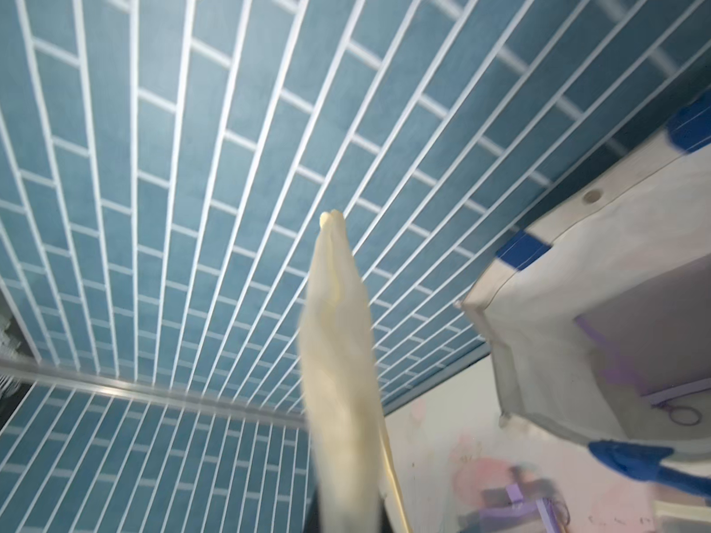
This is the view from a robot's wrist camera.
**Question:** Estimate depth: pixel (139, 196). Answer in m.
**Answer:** I'd say 0.358 m.

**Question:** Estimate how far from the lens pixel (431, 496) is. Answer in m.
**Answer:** Roughly 0.589 m from the viewpoint.

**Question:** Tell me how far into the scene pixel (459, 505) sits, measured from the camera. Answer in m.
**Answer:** About 0.530 m from the camera.

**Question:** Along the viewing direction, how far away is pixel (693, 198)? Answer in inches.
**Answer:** About 10.4 in from the camera.

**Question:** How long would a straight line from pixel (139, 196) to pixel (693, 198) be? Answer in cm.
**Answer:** 55.5 cm

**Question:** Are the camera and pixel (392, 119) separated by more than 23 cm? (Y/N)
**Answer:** Y

